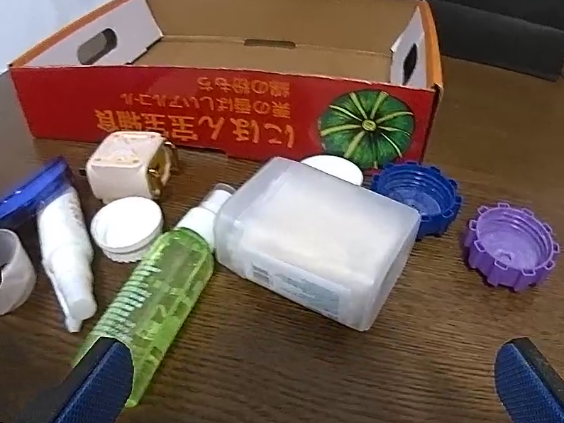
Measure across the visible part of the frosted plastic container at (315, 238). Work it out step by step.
True size ≈ 6.5 cm
Edge pixels: (284, 297), (340, 177)
Size in pixels = √((340 - 284)² + (297 - 177)²) = 132 px
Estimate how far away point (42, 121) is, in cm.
30.1
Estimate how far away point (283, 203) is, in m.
0.201
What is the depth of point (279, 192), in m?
0.206
